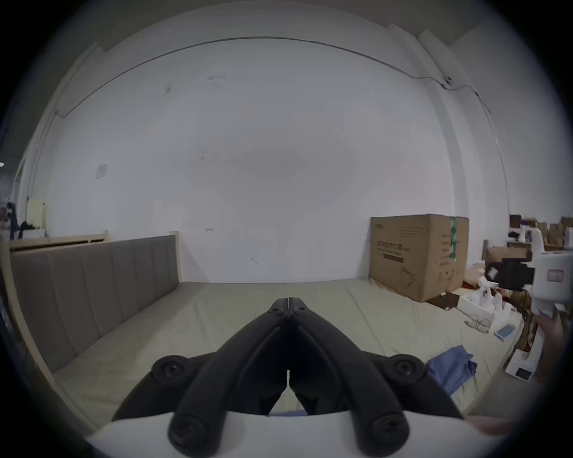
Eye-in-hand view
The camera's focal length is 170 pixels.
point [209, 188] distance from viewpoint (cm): 115.9
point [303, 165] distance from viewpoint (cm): 121.9
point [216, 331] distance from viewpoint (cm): 56.7
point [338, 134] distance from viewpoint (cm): 123.8
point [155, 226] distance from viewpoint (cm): 111.4
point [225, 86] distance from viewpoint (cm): 114.0
